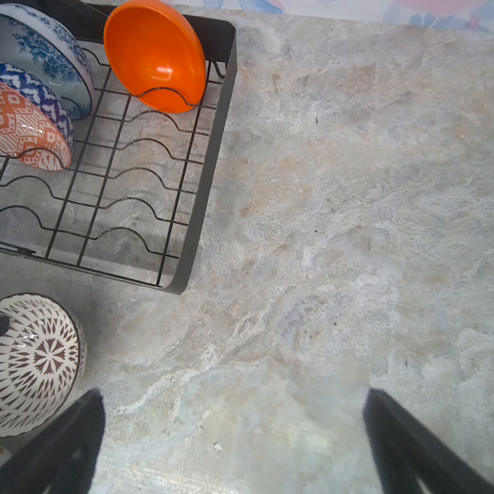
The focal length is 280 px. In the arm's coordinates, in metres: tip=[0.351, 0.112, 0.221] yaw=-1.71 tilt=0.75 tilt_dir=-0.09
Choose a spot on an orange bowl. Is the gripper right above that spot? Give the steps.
Orange bowl: pixel (153, 45)
Spot straight below the gripper: (240, 355)
Gap right in the image ~ -0.092 m
Gap up in the image ~ 0.307 m
Image right, in the arm's axes = (cos(yaw), sin(yaw)) = (cos(-1.71), sin(-1.71)) = (-0.139, -0.990)
Image up, in the arm's axes = (-sin(yaw), cos(yaw)) = (0.990, -0.139)
Move = gap right * image right + gap up * image up = -0.092 * (-0.139, -0.990) + 0.307 * (0.990, -0.139) = (0.317, 0.048) m
Goal = tip + move = (0.351, 0.112) + (0.317, 0.048) = (0.668, 0.160) m
Distance to move = sqrt(0.317**2 + 0.048**2) = 0.321 m
Lined up (within 0.02 m)? 0.321 >= 0.02, so no
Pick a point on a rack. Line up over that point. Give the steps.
Rack: pixel (109, 218)
Spot straight below the gripper: (240, 355)
Gap right in the image ~ -0.155 m
Gap up in the image ~ 0.145 m
Image right, in the arm's axes = (cos(yaw), sin(yaw)) = (cos(-1.71), sin(-1.71)) = (-0.139, -0.990)
Image up, in the arm's axes = (-sin(yaw), cos(yaw)) = (0.990, -0.139)
Move = gap right * image right + gap up * image up = -0.155 * (-0.139, -0.990) + 0.145 * (0.990, -0.139) = (0.165, 0.133) m
Goal = tip + move = (0.351, 0.112) + (0.165, 0.133) = (0.516, 0.245) m
Distance to move = sqrt(0.165**2 + 0.133**2) = 0.212 m
Lined up before moving (within 0.02 m)? 0.212 >= 0.02, so no
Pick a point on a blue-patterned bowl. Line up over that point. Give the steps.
Blue-patterned bowl: pixel (15, 35)
Spot straight below the gripper: (240, 355)
Gap right in the image ~ -0.245 m
Gap up in the image ~ 0.322 m
Image right, in the arm's axes = (cos(yaw), sin(yaw)) = (cos(-1.71), sin(-1.71)) = (-0.139, -0.990)
Image up, in the arm's axes = (-sin(yaw), cos(yaw)) = (0.990, -0.139)
Move = gap right * image right + gap up * image up = -0.245 * (-0.139, -0.990) + 0.322 * (0.990, -0.139) = (0.353, 0.198) m
Goal = tip + move = (0.351, 0.112) + (0.353, 0.198) = (0.704, 0.310) m
Distance to move = sqrt(0.353**2 + 0.198**2) = 0.405 m
Lined up before moving (within 0.02 m)? 0.405 >= 0.02, so no
